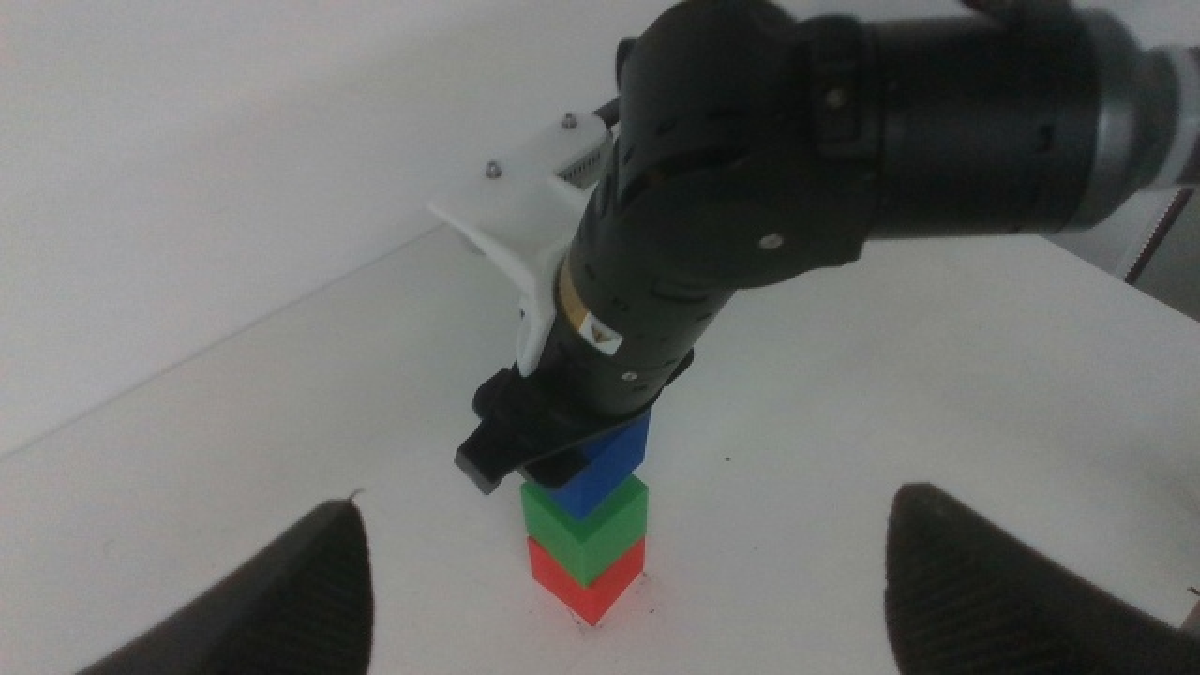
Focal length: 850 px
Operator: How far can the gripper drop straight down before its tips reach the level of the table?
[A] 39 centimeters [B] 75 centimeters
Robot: A
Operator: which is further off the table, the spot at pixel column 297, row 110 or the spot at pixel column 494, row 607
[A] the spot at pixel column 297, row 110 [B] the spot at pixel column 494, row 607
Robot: A
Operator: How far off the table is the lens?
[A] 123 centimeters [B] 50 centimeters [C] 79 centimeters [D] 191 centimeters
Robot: B
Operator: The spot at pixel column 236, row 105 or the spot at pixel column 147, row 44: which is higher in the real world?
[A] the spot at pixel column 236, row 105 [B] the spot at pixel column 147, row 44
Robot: B
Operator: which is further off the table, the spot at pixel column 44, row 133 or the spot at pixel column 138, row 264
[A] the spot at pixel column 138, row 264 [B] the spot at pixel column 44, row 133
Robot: B
